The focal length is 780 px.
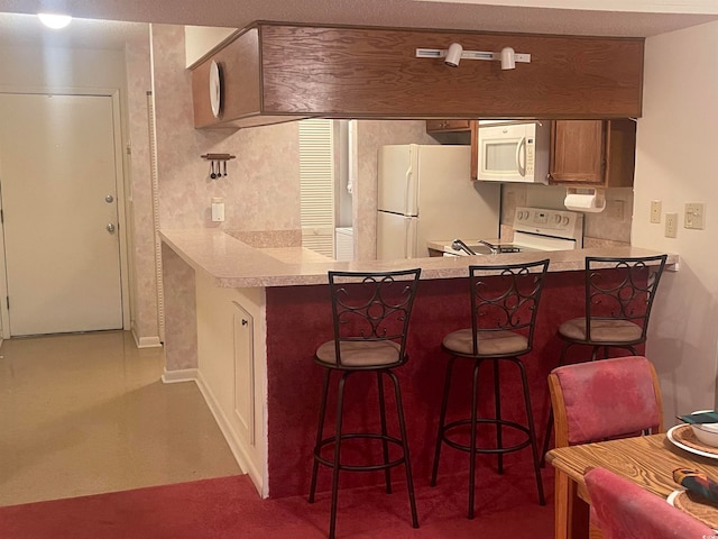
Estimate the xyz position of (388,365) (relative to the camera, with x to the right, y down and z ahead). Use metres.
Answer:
(0.11, 0.37, 2.98)

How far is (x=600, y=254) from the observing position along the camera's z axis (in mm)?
3664

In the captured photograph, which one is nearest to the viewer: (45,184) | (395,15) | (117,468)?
(395,15)

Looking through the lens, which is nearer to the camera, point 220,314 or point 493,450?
point 493,450

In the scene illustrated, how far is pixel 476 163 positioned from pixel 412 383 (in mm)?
2376

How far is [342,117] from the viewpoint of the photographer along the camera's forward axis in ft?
10.7

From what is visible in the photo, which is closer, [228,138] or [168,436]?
[168,436]

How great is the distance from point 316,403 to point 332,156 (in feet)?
13.6

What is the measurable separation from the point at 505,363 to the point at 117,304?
4069 millimetres

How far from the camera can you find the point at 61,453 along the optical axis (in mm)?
3920

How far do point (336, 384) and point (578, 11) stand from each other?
182 centimetres

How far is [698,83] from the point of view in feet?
11.2

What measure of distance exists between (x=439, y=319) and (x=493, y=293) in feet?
0.89

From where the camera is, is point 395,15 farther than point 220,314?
No

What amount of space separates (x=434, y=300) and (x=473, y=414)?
556mm

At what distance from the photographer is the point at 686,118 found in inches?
138

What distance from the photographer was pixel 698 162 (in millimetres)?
3467

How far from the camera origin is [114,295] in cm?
660

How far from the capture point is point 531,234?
17.2 ft

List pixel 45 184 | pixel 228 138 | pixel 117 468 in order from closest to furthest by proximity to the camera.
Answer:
pixel 117 468
pixel 228 138
pixel 45 184

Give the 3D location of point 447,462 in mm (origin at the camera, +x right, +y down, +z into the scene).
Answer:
(406, 887, 3574)

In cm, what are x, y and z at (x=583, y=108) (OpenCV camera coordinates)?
(105, -75, 361)

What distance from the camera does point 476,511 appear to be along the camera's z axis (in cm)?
323
